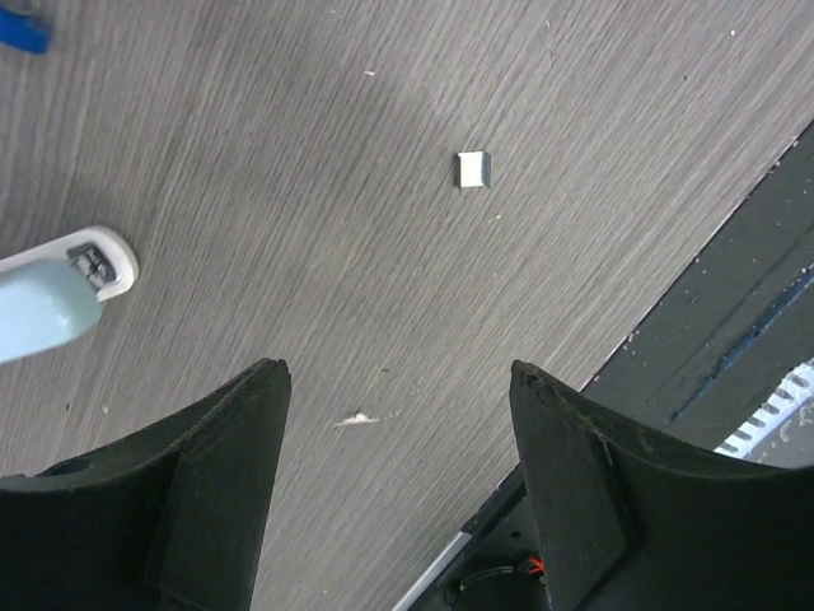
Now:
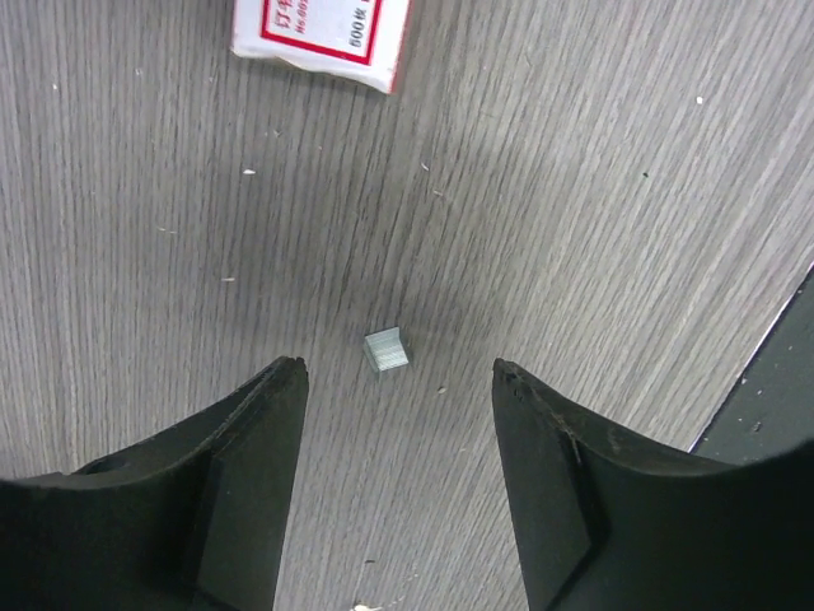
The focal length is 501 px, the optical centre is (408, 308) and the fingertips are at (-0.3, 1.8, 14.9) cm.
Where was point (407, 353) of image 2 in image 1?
[485, 177]
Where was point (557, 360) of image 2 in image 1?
[585, 211]
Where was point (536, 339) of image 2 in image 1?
[576, 189]
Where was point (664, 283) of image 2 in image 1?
[672, 166]
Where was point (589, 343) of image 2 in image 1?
[610, 202]
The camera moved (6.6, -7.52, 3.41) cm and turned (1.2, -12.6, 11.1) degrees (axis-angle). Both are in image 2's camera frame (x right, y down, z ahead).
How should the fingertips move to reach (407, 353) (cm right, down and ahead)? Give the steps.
In image 1: (485, 177)
Lens distortion: small
With the camera's turn undone = (485, 177) rotated by (-1.2, 12.6, -11.1) degrees = (574, 157)
Shift in y = 157 - 353 = -196 px
Pixels from centre = 157 - 308 = -151 px
Depth = (focal length * move down - pixels from centre * move ahead) / shift = (501 * (-7.52) - (-151) * 3.41) / (-196) = (-3767.52 - (-514.91)) / (-196) = -3252.61 / (-196) = 16.6 cm
Right of the camera = (x - centre x) * depth / focal length = (407 - 408) * 16.6 / 501 = 0.0 cm
Down from the camera = (y - centre y) * depth / focal length = (353 - 308) * 16.6 / 501 = 1.5 cm
From the fingertips = (right, down, depth) - fingertips = (0.0, 1.5, 16.6) - (-0.3, 1.8, 14.9) = (0.3, -0.3, 1.7) cm
Would closing now pinch that exact spot? maybe
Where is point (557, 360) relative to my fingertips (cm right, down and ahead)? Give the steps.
In image 1: (585, 211)
Lens distortion: small
With the camera's turn undone = (585, 211) rotated by (-1.2, 12.6, -11.1) degrees = (695, 165)
Shift in y = 165 - 360 = -195 px
Pixels from centre = 165 - 308 = -143 px
Depth = (focal length * move down - pixels from centre * move ahead) / shift = (501 * (-7.52) - (-143) * 3.41) / (-195) = (-3767.52 - (-487.63)) / (-195) = -3279.89 / (-195) = 16.8 cm
Right of the camera = (x - centre x) * depth / focal length = (557 - 408) * 16.8 / 501 = 5.0 cm
Down from the camera = (y - centre y) * depth / focal length = (360 - 308) * 16.8 / 501 = 1.7 cm
From the fingertips = (right, down, depth) - fingertips = (5.0, 1.7, 16.8) - (-0.3, 1.8, 14.9) = (5.3, -0.1, 1.9) cm
Would closing now pinch that exact spot? no
